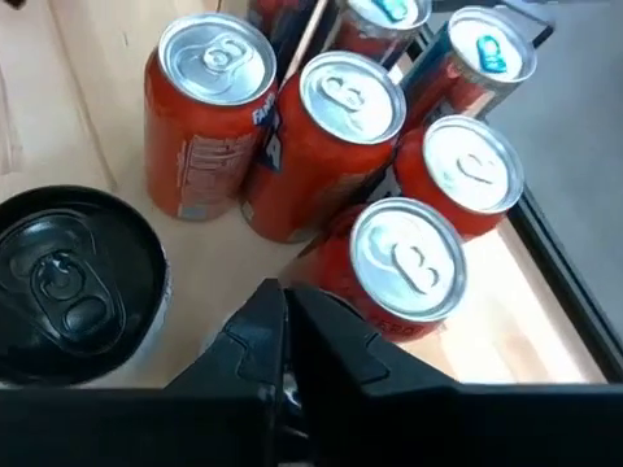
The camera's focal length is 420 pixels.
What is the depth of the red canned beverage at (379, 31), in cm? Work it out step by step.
Physical size ~ 4.1 cm
Opposite edges: (338, 31), (418, 31)
Apparent size = 418 - 338 = 80 px
Distance = focal length * physical size / apparent size = 420 * 4.1 / 80 = 21.5 cm
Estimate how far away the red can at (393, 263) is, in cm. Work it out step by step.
Physical size ~ 6.2 cm
Opposite edges: (330, 225), (459, 303)
Apparent size = sqrt((459 - 330)**2 + (303 - 225)**2) = 151 px
Distance = focal length * physical size / apparent size = 420 * 6.2 / 151 = 17.2 cm
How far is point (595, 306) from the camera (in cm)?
38.4
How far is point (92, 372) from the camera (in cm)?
10.4
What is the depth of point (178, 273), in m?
0.28
